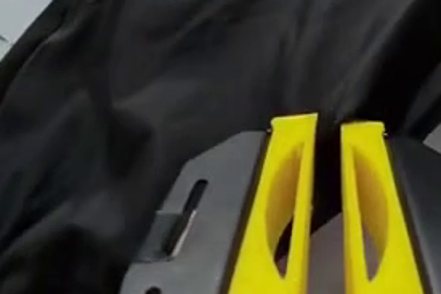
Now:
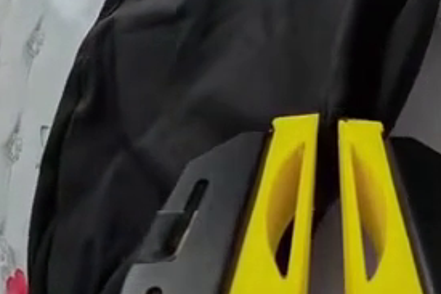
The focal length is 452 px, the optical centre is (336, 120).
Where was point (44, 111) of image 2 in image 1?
[7, 22]
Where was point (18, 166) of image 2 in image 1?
out of view
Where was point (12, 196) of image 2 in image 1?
out of view
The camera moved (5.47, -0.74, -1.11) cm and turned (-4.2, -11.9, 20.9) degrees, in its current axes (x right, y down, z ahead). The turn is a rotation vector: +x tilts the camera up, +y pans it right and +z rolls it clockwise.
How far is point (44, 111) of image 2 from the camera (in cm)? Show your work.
Same point in image 1: (7, 22)
Lens distortion: too large to triangulate
Depth ≈ 39.1 cm
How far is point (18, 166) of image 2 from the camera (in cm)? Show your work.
Same point in image 1: out of view, so can't triangulate
Depth ≈ 40.2 cm
